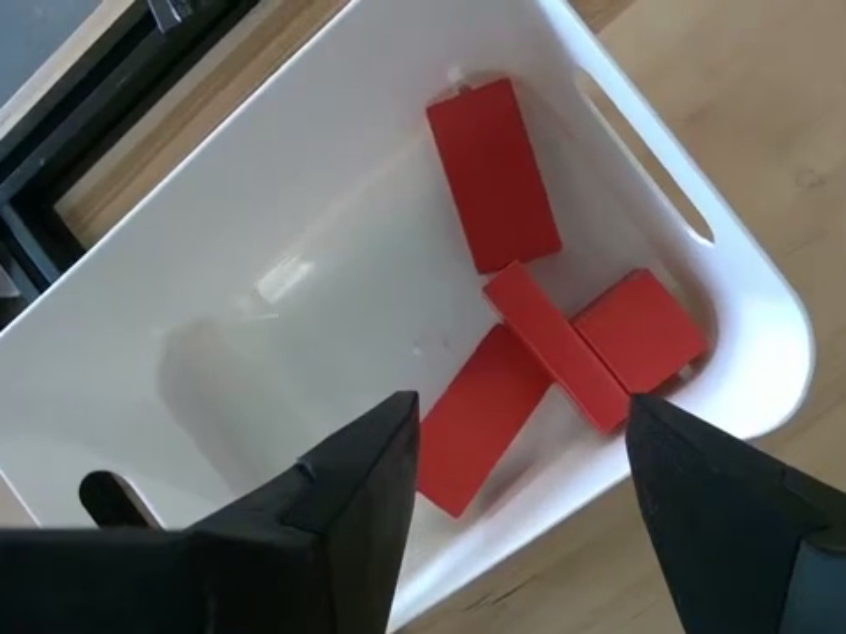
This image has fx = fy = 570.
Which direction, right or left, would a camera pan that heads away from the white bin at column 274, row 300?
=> right
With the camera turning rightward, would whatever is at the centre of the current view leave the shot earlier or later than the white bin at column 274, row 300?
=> later
